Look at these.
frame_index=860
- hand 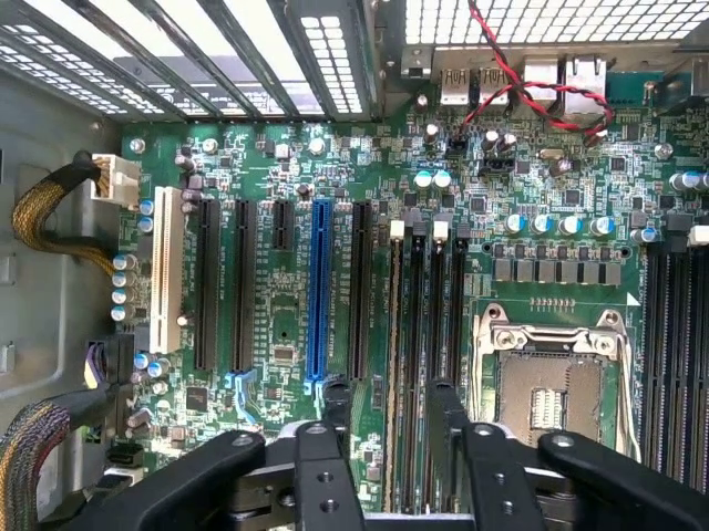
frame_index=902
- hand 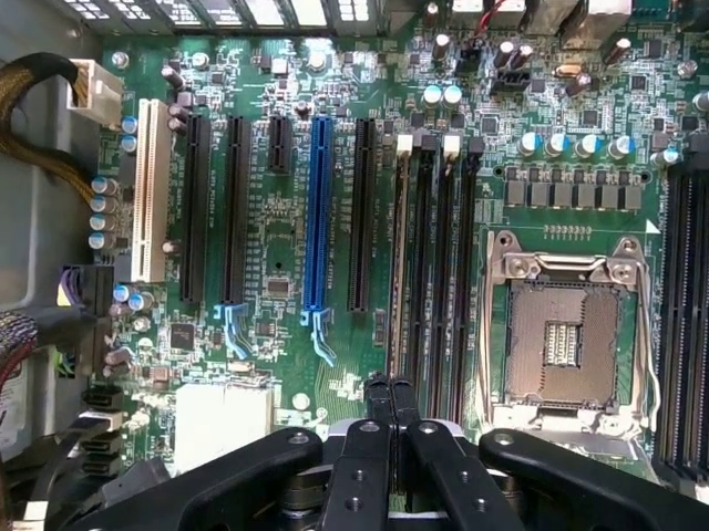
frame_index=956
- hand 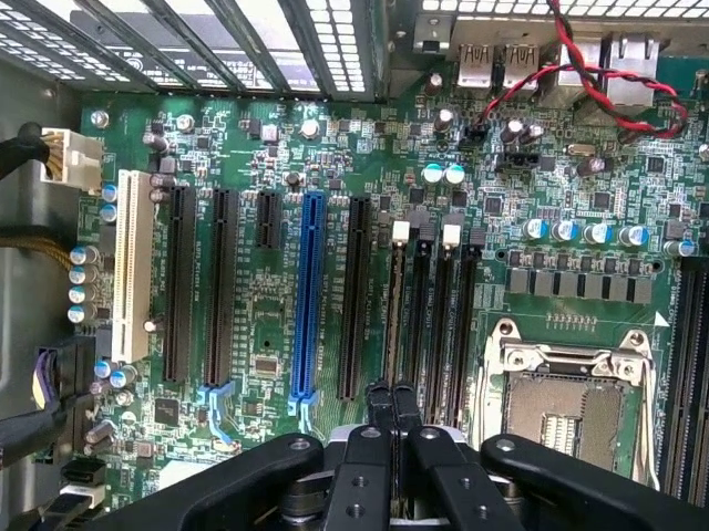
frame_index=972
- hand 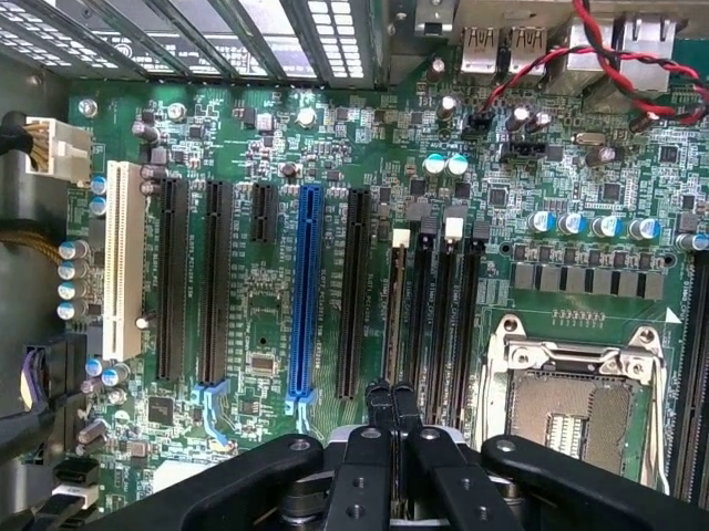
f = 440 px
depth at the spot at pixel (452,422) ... 18.8 cm.
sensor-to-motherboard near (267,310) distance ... 19.5 cm.
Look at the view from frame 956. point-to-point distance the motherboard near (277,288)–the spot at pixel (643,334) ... 16.2 cm.
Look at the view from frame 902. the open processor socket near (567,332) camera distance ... 20.1 cm.
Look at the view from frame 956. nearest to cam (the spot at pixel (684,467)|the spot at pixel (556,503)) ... The spot at pixel (556,503).
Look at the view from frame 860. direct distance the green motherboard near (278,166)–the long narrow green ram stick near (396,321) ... 10.2 cm.
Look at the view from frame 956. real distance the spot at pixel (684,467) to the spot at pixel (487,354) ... 9.8 cm.
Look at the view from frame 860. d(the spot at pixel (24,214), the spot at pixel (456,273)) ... 18.9 cm.
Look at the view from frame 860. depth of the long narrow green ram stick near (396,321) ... 22.0 cm.
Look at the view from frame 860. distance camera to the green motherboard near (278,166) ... 23.0 cm.
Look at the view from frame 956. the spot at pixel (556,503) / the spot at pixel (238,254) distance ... 15.7 cm.
